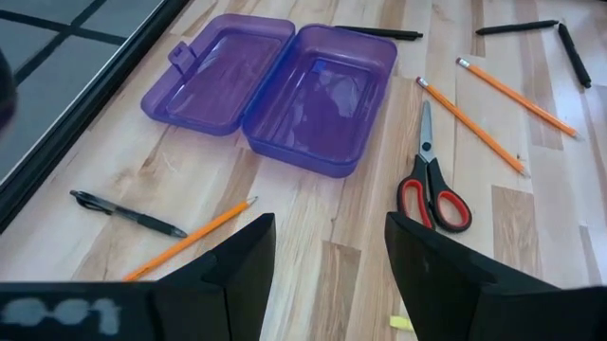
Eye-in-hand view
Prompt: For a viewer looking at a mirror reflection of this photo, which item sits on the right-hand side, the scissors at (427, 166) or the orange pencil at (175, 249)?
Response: The orange pencil.

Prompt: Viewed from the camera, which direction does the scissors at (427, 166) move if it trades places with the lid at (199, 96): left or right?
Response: Left.

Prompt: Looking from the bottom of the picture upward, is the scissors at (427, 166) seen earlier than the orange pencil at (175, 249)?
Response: No.

